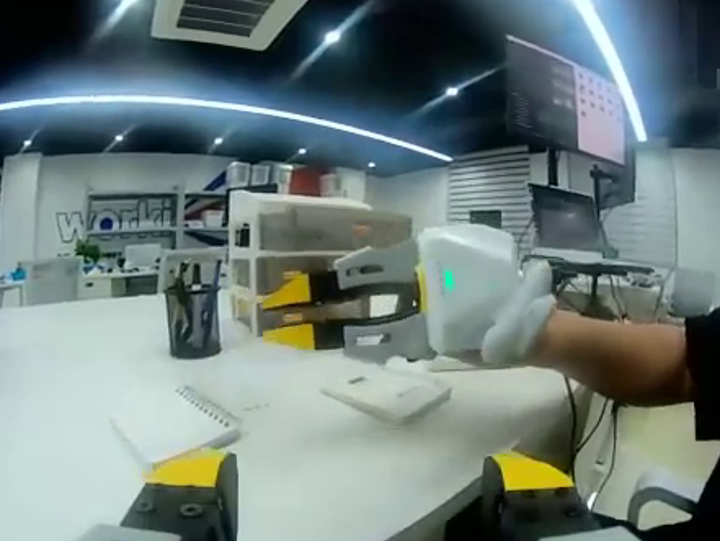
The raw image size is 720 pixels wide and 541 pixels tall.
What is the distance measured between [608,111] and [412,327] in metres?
1.292

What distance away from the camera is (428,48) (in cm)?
265.1

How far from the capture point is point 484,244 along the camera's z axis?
0.180 m

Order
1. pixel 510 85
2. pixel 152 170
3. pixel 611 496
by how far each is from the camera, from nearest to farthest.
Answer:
pixel 510 85 < pixel 611 496 < pixel 152 170

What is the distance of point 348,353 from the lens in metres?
0.238

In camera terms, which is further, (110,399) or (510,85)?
(510,85)

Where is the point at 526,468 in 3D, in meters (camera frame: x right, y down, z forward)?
(0.053, 0.062, 0.087)

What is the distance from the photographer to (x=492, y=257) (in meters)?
0.172

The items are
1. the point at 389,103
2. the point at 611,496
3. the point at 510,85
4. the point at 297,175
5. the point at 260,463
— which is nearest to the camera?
the point at 260,463

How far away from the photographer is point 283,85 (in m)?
3.343

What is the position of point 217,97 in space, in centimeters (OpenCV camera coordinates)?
(-162.3, -201.5, 337.6)

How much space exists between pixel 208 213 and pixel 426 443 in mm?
5235

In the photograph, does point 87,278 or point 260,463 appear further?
point 87,278

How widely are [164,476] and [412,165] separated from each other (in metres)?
6.684

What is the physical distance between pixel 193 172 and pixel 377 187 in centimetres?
346.3

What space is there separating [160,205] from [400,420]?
5.334m

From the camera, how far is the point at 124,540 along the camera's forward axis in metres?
0.039

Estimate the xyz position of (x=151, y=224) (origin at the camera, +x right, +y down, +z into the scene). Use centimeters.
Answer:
(-310.4, -72.6, 443.6)

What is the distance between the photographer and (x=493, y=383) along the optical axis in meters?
0.365

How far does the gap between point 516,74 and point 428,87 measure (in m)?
2.994

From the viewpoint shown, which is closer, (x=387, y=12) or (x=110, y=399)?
(x=110, y=399)

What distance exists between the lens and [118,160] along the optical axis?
4.146 meters

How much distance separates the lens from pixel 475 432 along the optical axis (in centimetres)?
25.6
